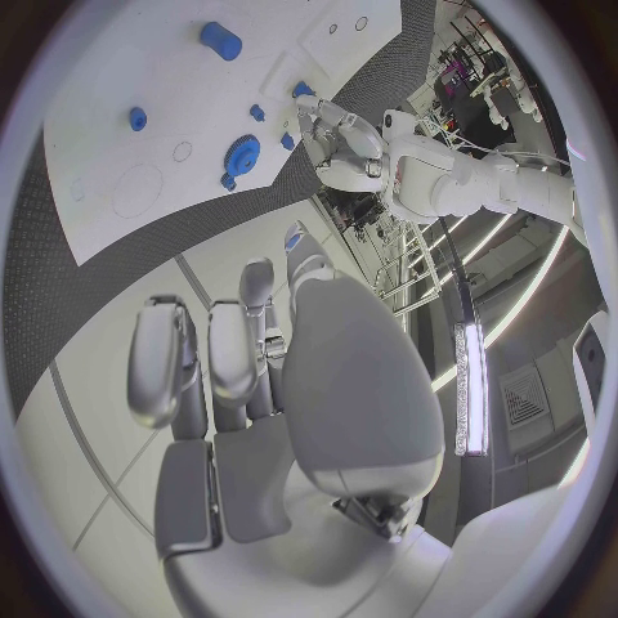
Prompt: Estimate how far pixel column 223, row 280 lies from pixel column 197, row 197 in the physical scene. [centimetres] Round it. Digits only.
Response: 92

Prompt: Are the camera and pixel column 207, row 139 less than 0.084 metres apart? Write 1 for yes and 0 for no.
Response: 0

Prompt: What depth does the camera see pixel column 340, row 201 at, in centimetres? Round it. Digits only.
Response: 185

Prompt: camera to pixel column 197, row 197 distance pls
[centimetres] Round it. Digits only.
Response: 23

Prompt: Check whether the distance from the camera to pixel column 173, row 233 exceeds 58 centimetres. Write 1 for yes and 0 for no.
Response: 0

